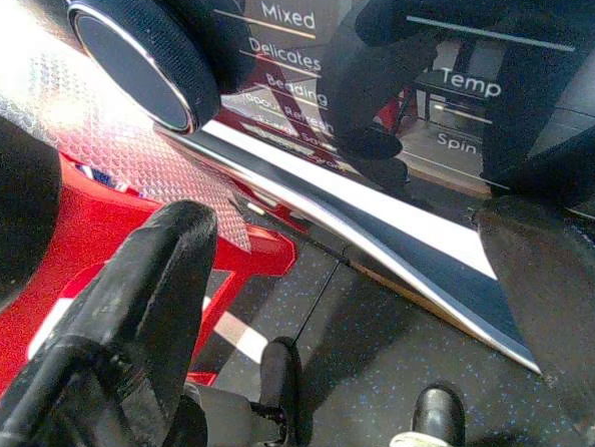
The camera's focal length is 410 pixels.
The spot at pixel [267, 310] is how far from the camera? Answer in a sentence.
The estimated depth of the spot at pixel [267, 310] from the camera is 0.745 m.
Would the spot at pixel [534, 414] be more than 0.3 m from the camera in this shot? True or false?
true
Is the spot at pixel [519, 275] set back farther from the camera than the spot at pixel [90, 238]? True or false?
false
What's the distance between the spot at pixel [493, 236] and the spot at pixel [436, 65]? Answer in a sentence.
The real-world distance between the spot at pixel [493, 236] and the spot at pixel [436, 65] is approximately 0.043 m.
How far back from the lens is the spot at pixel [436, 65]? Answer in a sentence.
Judging by eye, the spot at pixel [436, 65] is 0.078 m from the camera.
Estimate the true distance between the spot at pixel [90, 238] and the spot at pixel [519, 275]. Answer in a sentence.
The spot at pixel [90, 238] and the spot at pixel [519, 275] sit about 0.400 m from each other.
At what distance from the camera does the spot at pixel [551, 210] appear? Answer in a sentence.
The range from the camera to the spot at pixel [551, 210] is 0.081 m.
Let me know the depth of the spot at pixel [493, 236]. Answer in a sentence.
The camera depth at the spot at pixel [493, 236] is 0.096 m.
